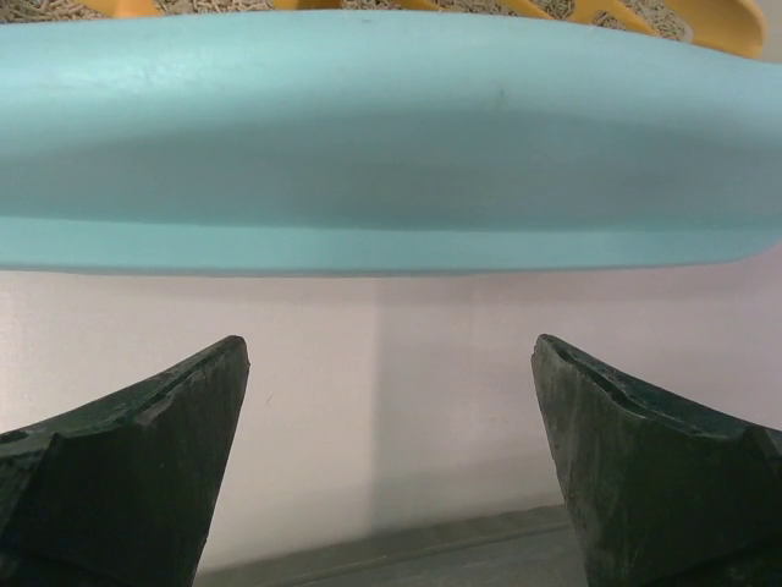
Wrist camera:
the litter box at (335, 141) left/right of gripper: left
